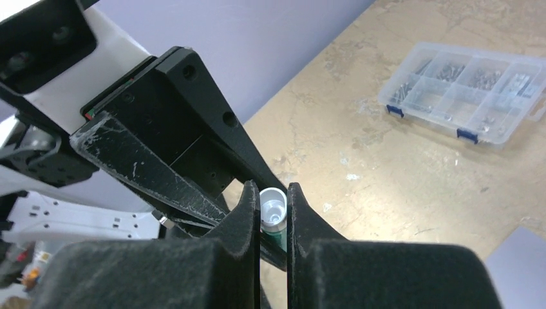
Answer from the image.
(1) Depth to the surface at 336,18, please. Reply in plain English.
Solution: Roughly 70.6 cm from the viewpoint.
(2) What distance is the surface at 169,24 from the camera at? Reply in plain English.
Solution: Somewhere near 56.1 cm.
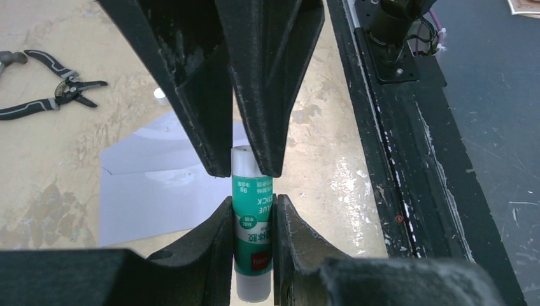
(3) Depth to the surface at 98,34, please. Reply in plain English.
Solution: Roughly 48.0 cm from the viewpoint.
(4) What distance is the surface at 464,16 from the camera at? Reply in plain English.
Solution: Somewhere near 50.5 cm.
